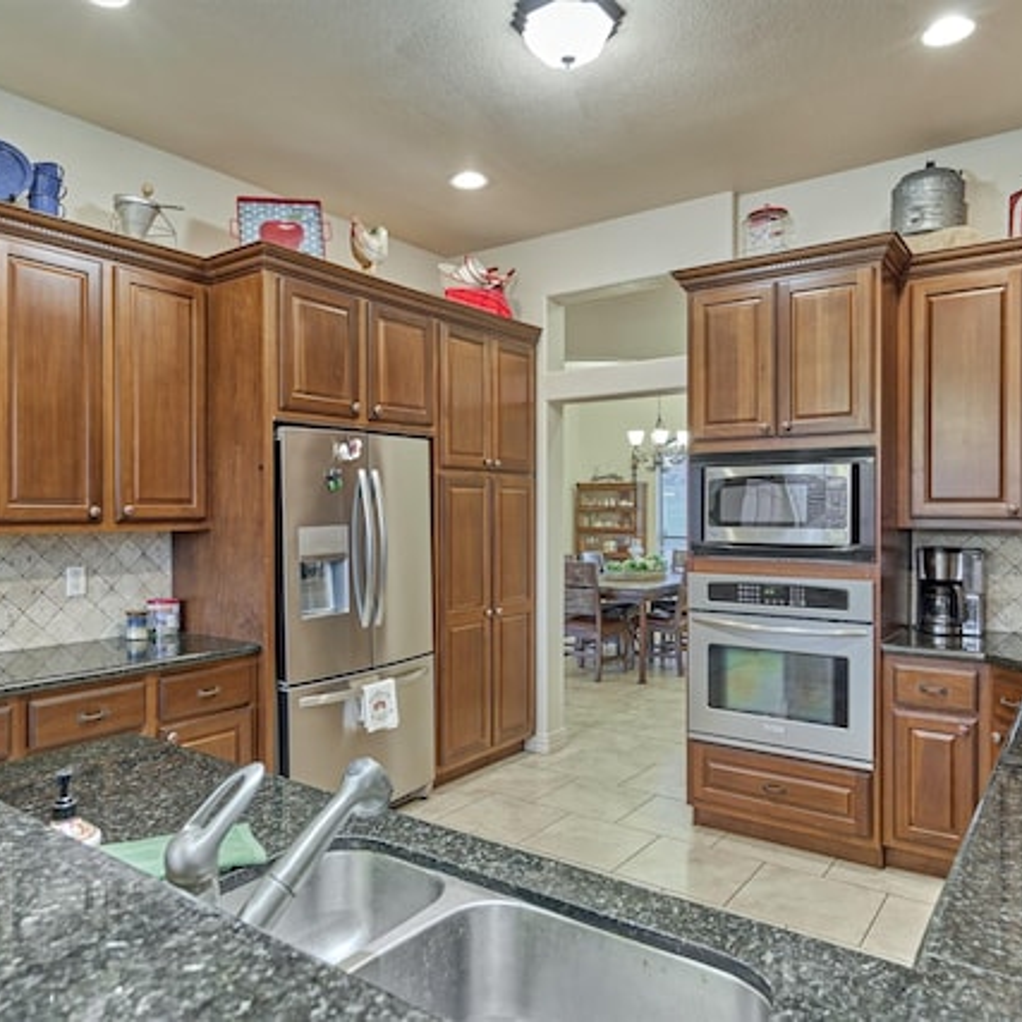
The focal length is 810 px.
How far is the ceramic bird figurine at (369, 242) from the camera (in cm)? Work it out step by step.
Opposite edges: (362, 222), (362, 270)
Physical size ≈ 22.2 cm
Size in pixels = 270 - 222 = 48 px
Distance = focal length * physical size / size in pixels = 810 * 22.2 / 48 = 374.6 cm
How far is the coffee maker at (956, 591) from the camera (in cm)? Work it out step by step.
Opposite edges: (951, 546), (951, 637)
Physical size ≈ 38.3 cm
Size in pixels = 637 - 546 = 91 px
Distance = focal length * physical size / size in pixels = 810 * 38.3 / 91 = 340.9 cm
